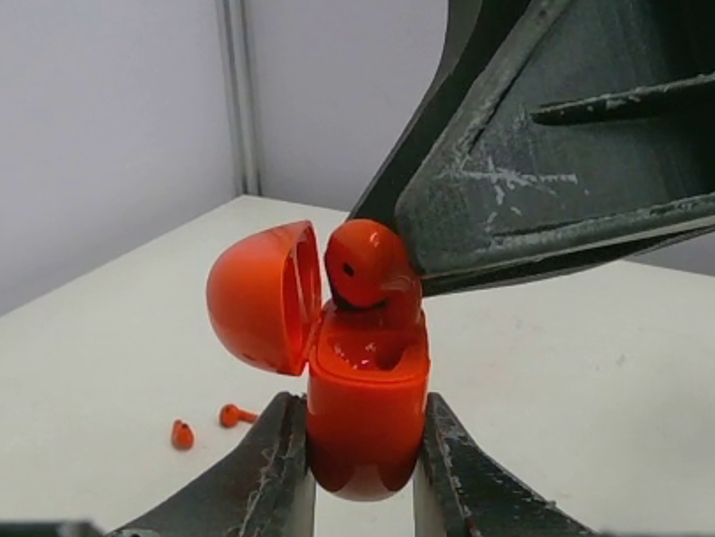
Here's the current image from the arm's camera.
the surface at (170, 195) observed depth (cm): 85.4
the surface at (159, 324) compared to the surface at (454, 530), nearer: surface at (454, 530)
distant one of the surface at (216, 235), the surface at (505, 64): surface at (216, 235)
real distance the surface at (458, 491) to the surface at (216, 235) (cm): 75.2
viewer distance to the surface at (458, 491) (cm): 8.9
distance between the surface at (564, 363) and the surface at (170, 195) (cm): 52.2
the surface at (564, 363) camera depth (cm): 55.5
